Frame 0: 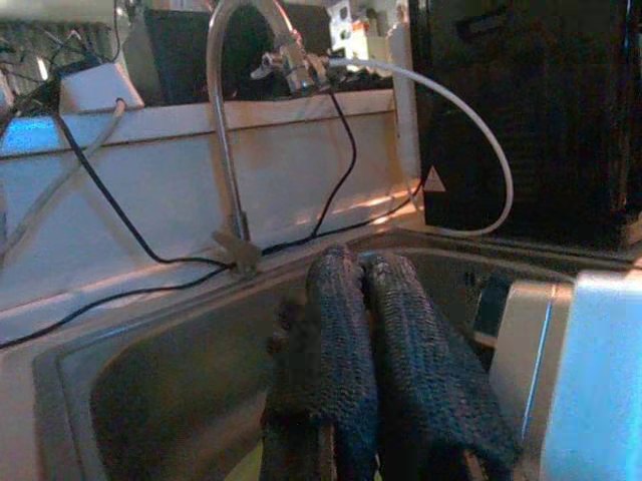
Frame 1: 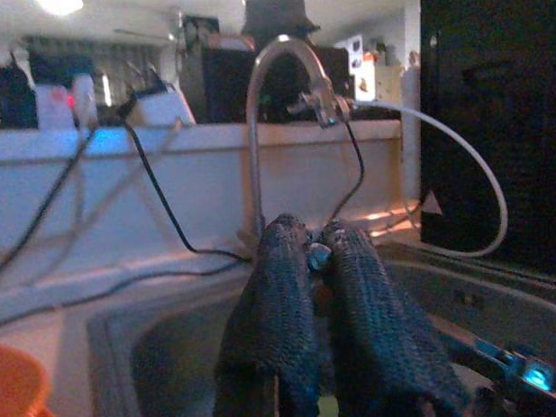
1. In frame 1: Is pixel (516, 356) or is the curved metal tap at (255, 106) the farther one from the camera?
Of pixel (516, 356) and the curved metal tap at (255, 106), the one sitting further away is the curved metal tap at (255, 106).
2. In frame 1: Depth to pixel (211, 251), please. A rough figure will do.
The camera is separated from pixel (211, 251) by 564 millimeters.
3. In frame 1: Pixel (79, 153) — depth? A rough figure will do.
Pixel (79, 153) sits 444 millimeters from the camera.
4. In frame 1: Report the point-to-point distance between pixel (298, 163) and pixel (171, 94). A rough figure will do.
Pixel (298, 163) and pixel (171, 94) sit about 259 millimeters from each other.
